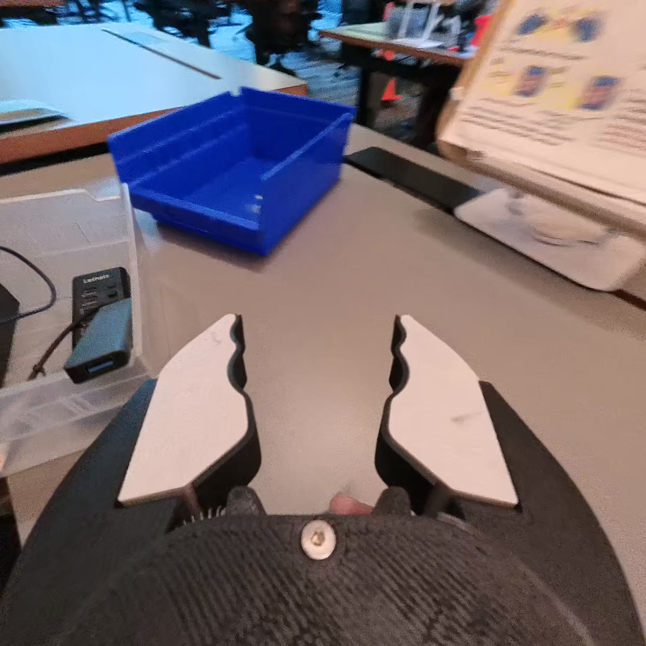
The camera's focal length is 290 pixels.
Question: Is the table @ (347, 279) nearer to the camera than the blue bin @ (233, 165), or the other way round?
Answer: table

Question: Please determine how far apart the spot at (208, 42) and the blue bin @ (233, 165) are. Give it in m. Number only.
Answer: 3.771

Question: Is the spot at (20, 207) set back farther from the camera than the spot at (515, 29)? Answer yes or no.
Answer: No.

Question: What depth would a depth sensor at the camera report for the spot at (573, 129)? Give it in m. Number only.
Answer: 0.311

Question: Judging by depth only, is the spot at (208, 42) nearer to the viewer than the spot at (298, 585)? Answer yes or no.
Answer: No.

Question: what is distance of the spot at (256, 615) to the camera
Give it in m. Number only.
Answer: 0.040

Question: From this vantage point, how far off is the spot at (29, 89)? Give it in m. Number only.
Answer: 0.645

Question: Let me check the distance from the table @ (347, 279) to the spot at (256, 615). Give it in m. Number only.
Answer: 0.340

